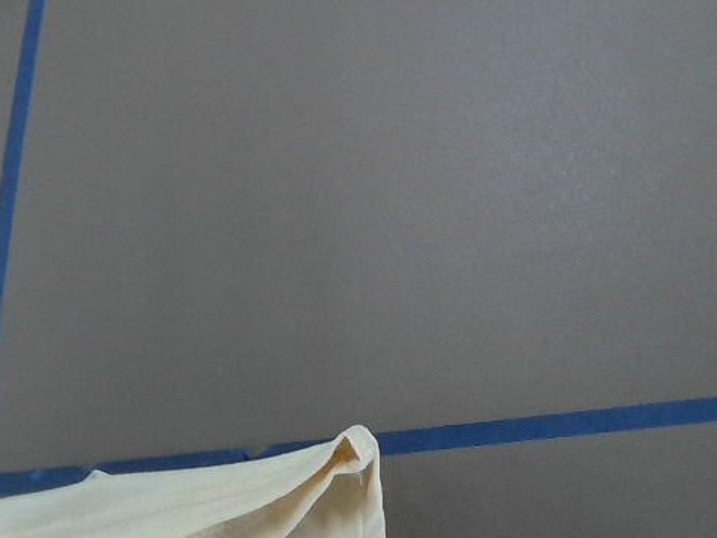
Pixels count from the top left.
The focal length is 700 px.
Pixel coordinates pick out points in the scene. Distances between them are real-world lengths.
Prompt: So how far is point (402,392) from point (155,522)? Answer in a sentence.
Response: The direct distance between point (402,392) and point (155,522) works out to 112 millimeters.

Prompt: Which is farther out, point (547,496) or point (442,61)? Answer in a sentence.
Response: Of point (547,496) and point (442,61), the one with the larger depth is point (442,61).

Prompt: How far is point (265,537) from where the picture was taken? Answer in a sentence.
Response: The distance from the camera to point (265,537) is 266 millimeters.

Prompt: Estimate the real-world distance between point (339,133) and point (547,496). Answer in a sentence.
Response: The direct distance between point (339,133) and point (547,496) works out to 205 millimeters.

